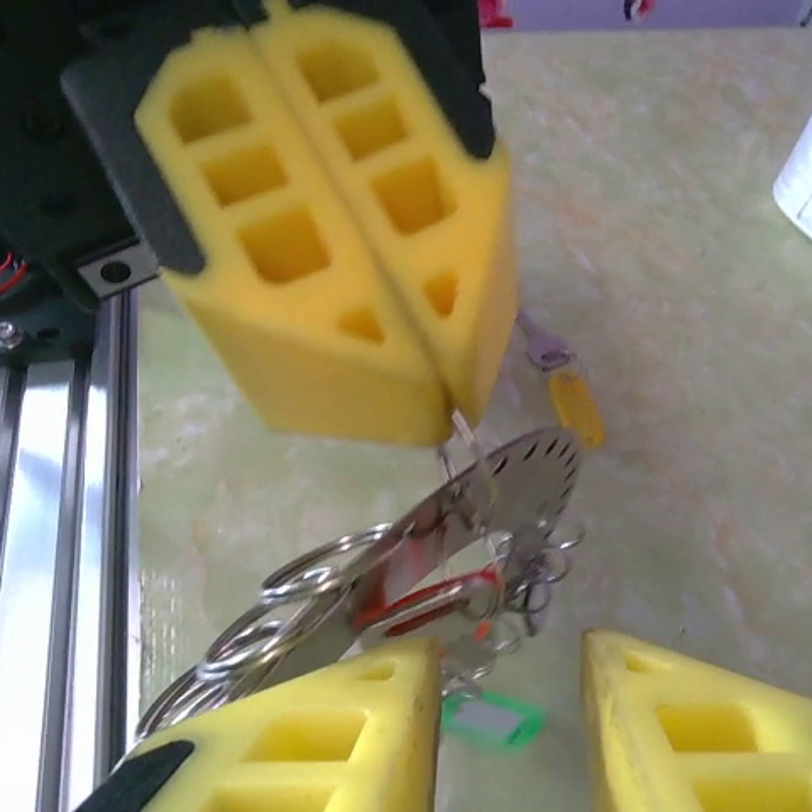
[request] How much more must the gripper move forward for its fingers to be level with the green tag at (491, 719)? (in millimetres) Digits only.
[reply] 119
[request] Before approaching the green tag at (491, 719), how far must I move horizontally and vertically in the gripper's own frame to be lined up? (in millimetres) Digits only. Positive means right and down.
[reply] [-5, 155]
